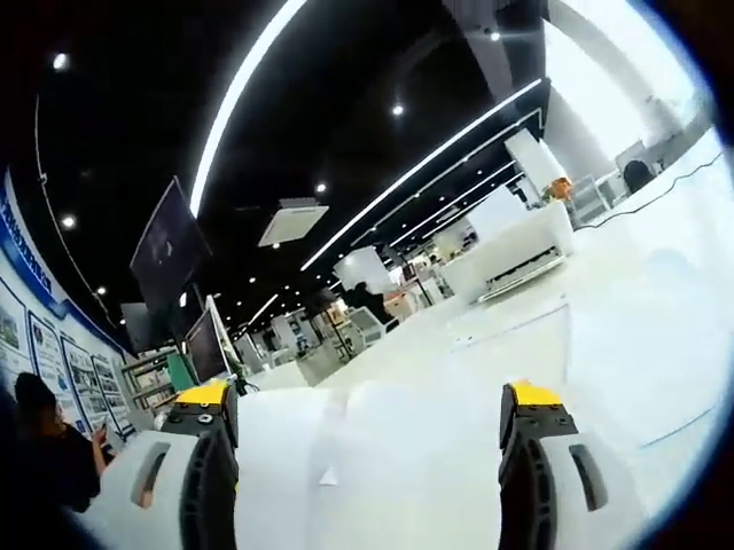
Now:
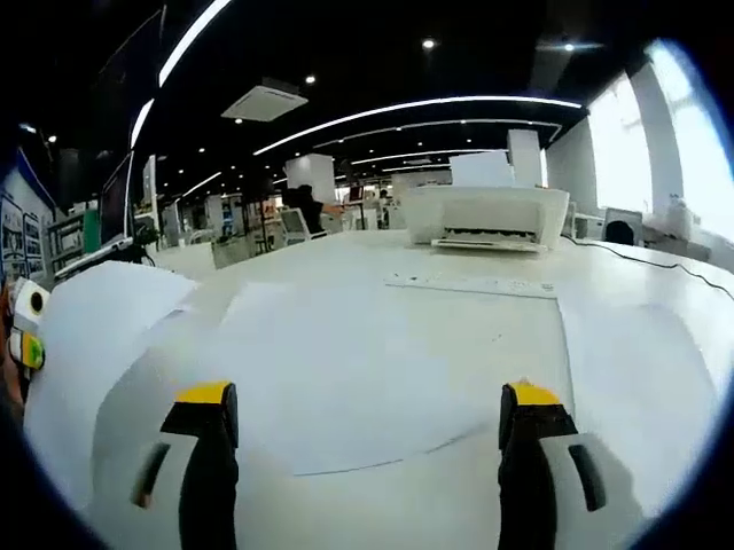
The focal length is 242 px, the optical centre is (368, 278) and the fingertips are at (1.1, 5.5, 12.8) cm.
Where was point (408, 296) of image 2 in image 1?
[468, 355]
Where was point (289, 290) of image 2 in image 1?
[388, 381]
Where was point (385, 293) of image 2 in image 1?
[452, 360]
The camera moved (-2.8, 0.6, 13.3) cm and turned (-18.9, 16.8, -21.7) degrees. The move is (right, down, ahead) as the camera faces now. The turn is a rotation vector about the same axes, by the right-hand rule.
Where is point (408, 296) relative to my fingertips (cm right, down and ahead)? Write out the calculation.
Same point in image 1: (468, 355)
Lens distortion: too large to triangulate
Depth ~ 29.3 cm
Right of the camera ~ 5.0 cm
Down from the camera ~ 2.2 cm
From the fingertips = (right, down, depth) - fingertips = (5.0, 2.2, 29.3) - (1.1, 5.5, 12.8) = (3.9, -3.3, 16.5) cm
Would the fingertips close on that exact spot? no
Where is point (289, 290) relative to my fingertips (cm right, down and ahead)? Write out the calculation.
Same point in image 1: (388, 381)
Lens distortion: small
With the camera's turn undone = (388, 381) rotated by (18.9, -16.8, 21.7) degrees = (295, 286)
Disparity in x = 295 - 289 = 6 px, too small to triangulate
Depth ~ 35.2 cm
Right of the camera ~ -11.9 cm
Down from the camera ~ 1.8 cm
From the fingertips = (right, down, depth) - fingertips = (-11.9, 1.8, 35.2) - (1.1, 5.5, 12.8) = (-13.0, -3.7, 22.4) cm
Would the fingertips close on that exact spot? no
